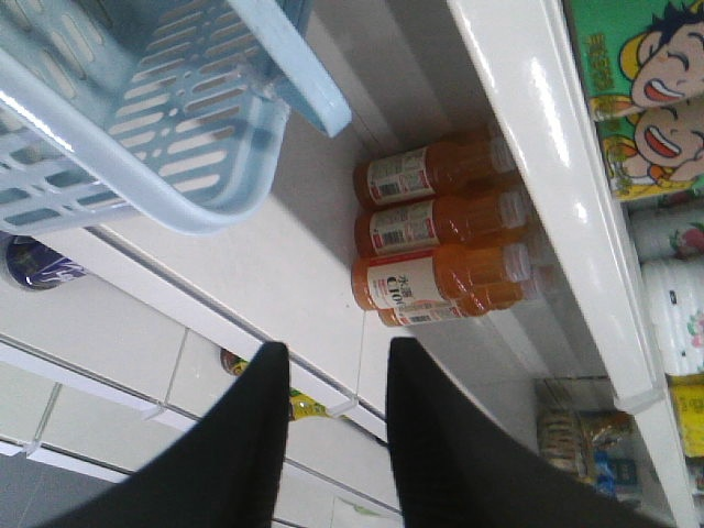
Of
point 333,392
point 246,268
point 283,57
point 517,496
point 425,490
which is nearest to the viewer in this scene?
point 517,496

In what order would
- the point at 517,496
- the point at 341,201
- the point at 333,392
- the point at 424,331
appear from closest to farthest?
the point at 517,496, the point at 333,392, the point at 341,201, the point at 424,331

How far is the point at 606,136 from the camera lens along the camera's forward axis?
298 mm

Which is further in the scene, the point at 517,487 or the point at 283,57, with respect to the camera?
the point at 283,57

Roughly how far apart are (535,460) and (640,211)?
0.570 m

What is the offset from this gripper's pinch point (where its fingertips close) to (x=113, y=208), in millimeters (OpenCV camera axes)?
(-104, -46, 133)

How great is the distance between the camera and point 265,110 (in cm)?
29.6

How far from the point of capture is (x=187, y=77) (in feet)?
1.131

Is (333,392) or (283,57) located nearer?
(283,57)

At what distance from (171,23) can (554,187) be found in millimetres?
295

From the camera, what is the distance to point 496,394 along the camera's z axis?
3.606ft

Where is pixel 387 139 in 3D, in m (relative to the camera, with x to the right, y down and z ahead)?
(0.067, -0.142, 0.745)

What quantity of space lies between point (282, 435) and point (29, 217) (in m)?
0.237

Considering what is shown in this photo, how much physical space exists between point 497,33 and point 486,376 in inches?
37.77

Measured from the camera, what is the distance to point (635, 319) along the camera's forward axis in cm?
36.6

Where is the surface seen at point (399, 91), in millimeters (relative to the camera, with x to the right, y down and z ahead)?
(77, -189, 682)

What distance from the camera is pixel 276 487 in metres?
0.095

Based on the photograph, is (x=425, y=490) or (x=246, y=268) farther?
(x=246, y=268)

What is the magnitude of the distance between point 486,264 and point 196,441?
0.525 metres

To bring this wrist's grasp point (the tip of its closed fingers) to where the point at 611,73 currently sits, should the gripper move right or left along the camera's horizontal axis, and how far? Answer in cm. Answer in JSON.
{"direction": "right", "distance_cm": 11.0}

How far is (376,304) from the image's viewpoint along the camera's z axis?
0.640 metres

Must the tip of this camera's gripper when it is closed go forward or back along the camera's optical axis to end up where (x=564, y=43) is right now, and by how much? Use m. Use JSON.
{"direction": "forward", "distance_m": 0.083}

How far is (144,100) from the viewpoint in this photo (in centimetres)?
35.2

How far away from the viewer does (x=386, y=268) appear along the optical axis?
621mm

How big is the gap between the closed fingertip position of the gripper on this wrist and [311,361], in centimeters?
45.8

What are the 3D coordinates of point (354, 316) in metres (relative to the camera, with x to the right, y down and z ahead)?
(0.020, 0.089, 0.662)

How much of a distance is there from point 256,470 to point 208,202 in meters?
0.198
